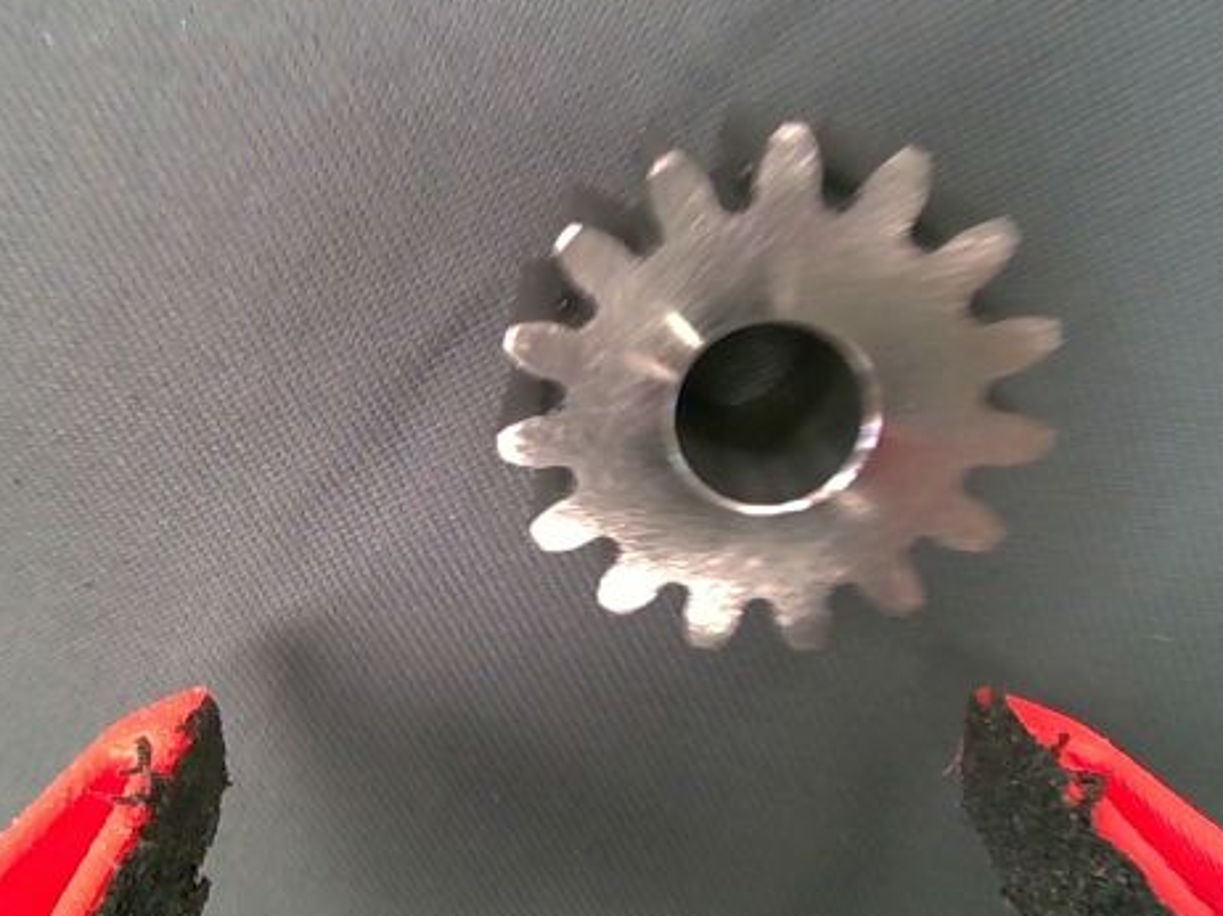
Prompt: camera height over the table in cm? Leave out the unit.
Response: 9.9

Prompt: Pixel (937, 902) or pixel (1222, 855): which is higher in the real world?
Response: pixel (1222, 855)

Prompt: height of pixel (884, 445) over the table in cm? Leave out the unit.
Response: 2.2

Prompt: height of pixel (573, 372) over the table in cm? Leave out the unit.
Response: 2.2

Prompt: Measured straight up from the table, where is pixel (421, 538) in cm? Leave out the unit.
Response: 0.0

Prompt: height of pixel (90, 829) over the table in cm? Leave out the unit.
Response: 4.1

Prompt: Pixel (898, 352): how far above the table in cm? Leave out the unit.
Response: 2.2

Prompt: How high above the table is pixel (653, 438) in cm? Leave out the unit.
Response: 2.2

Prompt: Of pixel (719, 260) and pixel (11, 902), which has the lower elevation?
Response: pixel (719, 260)

